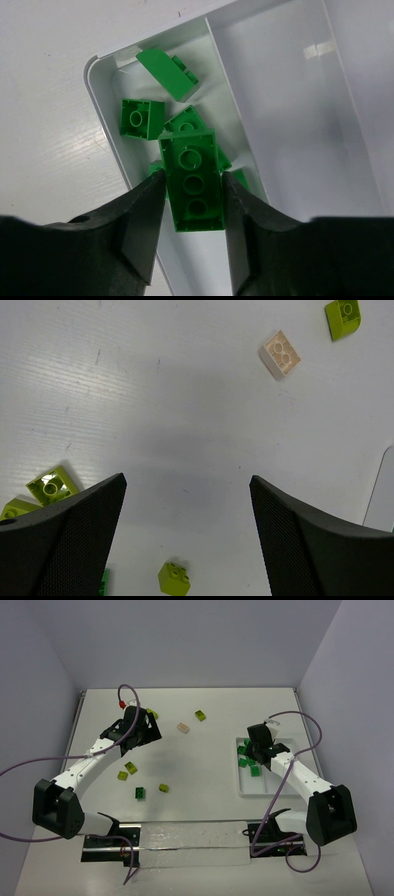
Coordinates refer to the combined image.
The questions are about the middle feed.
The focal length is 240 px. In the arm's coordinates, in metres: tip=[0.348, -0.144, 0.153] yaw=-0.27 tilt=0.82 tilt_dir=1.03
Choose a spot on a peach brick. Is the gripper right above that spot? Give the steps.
Peach brick: at (280, 354)
Where the gripper would land: (158, 453)
Gap right in the picture ≈ 0.144 m
Gap up in the picture ≈ 0.119 m
Picture right, in the arm's axes = (cos(yaw), sin(yaw)) = (cos(-0.27), sin(-0.27)) = (0.964, -0.267)
Picture up, in the arm's axes = (-sin(yaw), cos(yaw)) = (0.267, 0.964)
Move = gap right × picture right + gap up × picture up = 0.144 × (0.964, -0.267) + 0.119 × (0.267, 0.964) = (0.171, 0.076) m
New position = tip + move = (0.348, -0.144) + (0.171, 0.076) = (0.519, -0.068) m
Length of the move = √(0.171² + 0.076²) = 0.187 m
Lined up (within 0.02 m)? 0.187 ≥ 0.02, so no
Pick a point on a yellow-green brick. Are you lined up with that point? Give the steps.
Yellow-green brick: at (52, 485)
Where the gripper would land: (158, 453)
Gap right in the picture ≈ -0.111 m
Gap up in the picture ≈ -0.030 m
Picture right, in the arm's axes = (cos(yaw), sin(yaw)) = (cos(-0.27), sin(-0.27)) = (0.964, -0.267)
Picture up, in the arm's axes = (-sin(yaw), cos(yaw)) = (0.267, 0.964)
Move = gap right × picture right + gap up × picture up = -0.111 × (0.964, -0.267) + (-0.030) × (0.267, 0.964) = (-0.115, 0.001) m
New position = tip + move = (0.348, -0.144) + (-0.115, 0.001) = (0.233, -0.143) m
Length of the move = √((-0.115)² + 0.001²) = 0.115 m
Lined up (within 0.02 m)? 0.115 ≥ 0.02, so no
